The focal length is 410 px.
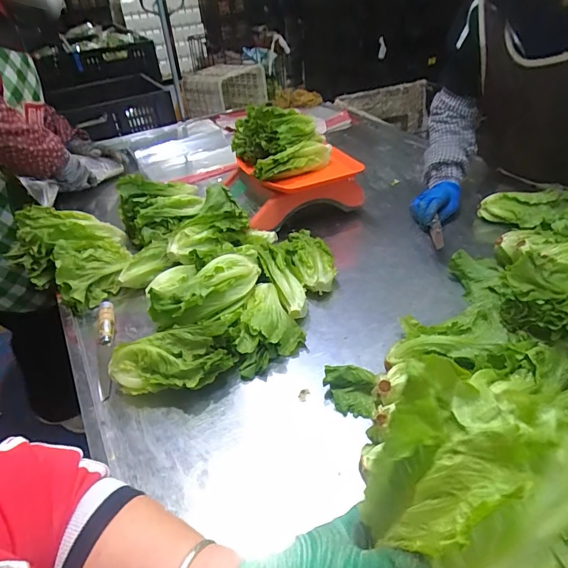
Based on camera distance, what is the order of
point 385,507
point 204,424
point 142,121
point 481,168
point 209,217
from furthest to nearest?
point 142,121 → point 481,168 → point 209,217 → point 204,424 → point 385,507

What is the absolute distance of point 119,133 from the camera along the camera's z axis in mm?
1485

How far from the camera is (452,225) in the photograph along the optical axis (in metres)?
0.945

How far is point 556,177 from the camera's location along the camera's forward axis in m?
0.943

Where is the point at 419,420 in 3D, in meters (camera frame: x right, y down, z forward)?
(0.079, 0.080, 0.240)

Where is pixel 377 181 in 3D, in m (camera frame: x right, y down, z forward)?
(0.264, -0.289, 1.164)

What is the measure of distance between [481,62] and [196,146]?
34.53 inches

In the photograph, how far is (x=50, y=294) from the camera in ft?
4.062

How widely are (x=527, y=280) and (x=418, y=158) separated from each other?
2.510 ft

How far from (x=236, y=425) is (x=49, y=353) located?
108.9cm

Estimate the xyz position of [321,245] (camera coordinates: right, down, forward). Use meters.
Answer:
(0.076, -0.078, 0.830)

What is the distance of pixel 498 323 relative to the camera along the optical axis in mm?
553

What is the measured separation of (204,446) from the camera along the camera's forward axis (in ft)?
1.767

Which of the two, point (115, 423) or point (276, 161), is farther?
point (276, 161)

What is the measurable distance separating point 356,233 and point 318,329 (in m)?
0.344

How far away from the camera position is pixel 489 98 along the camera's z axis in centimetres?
96.1

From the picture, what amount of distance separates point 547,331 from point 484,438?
0.369m

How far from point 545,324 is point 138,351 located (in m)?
0.528

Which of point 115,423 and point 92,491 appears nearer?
point 92,491

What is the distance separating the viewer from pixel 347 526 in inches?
10.32

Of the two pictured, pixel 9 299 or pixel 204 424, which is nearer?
pixel 204 424

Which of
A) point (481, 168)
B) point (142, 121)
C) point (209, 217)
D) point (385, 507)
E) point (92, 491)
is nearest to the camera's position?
point (385, 507)

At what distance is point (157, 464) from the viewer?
20.59 inches
